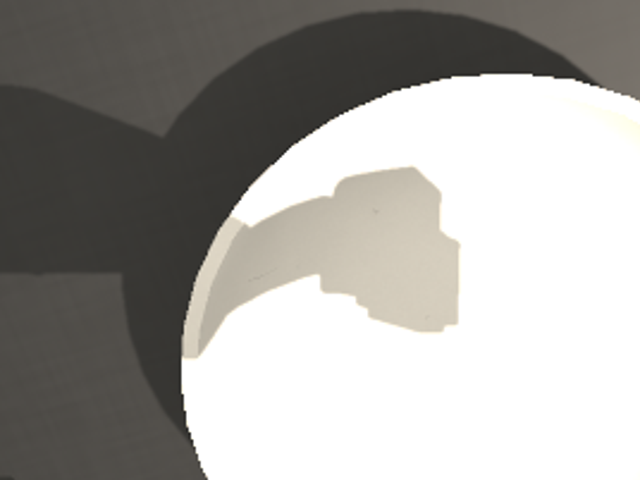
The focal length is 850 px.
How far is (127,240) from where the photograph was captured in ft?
0.623

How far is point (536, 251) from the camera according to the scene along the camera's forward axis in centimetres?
18.2

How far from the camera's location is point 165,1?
173 mm

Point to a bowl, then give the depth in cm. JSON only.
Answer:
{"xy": [488, 352], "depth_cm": 19.0}

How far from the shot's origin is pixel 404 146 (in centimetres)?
16.7

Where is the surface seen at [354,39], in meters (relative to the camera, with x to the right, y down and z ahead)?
(0.007, -0.041, 0.174)

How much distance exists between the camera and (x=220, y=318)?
169mm

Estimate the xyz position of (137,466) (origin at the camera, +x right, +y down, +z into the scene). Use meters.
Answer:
(-0.045, 0.055, 0.208)

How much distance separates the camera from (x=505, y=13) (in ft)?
0.560

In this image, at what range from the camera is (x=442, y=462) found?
197mm

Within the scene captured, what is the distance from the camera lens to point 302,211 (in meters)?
0.170
